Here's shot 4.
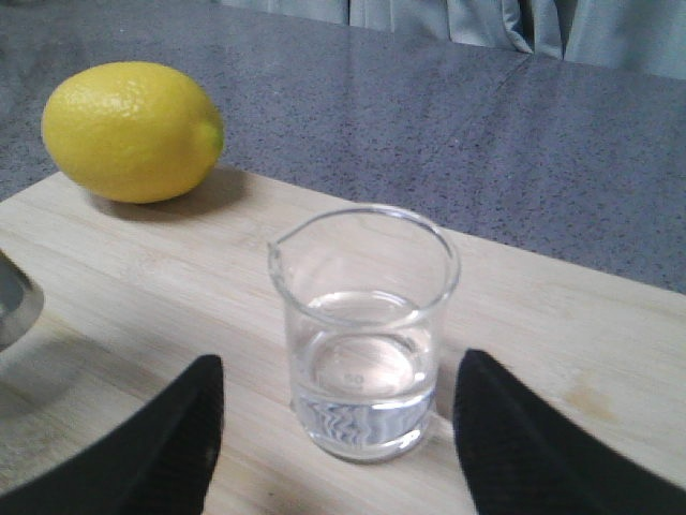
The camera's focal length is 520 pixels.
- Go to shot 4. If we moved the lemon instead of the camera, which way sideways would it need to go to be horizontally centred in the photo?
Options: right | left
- right
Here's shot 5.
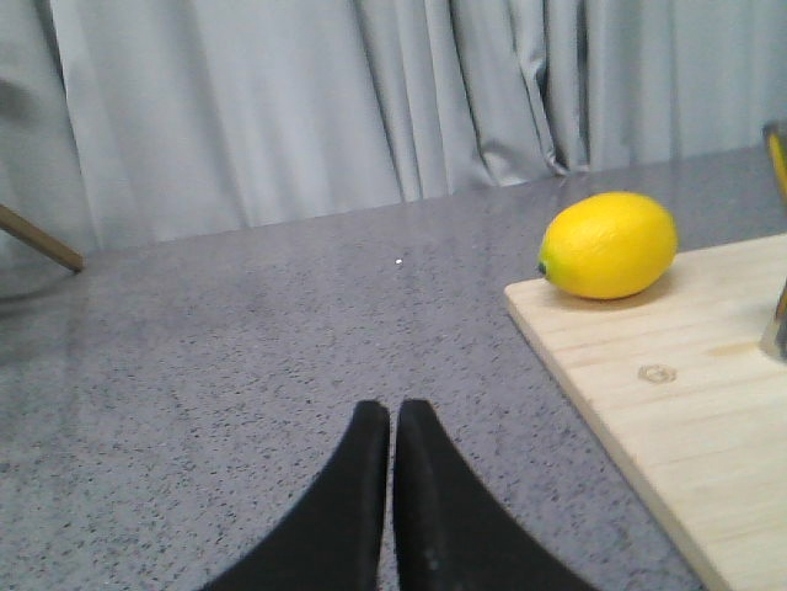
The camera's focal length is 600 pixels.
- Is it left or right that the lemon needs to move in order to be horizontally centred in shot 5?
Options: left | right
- left
